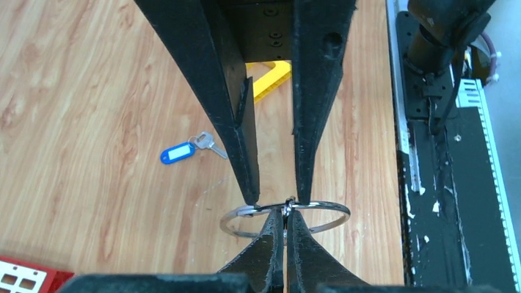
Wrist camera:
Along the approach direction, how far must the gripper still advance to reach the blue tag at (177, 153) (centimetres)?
Approx. 21.2 centimetres

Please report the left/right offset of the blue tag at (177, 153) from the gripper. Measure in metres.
Left by 0.148 metres

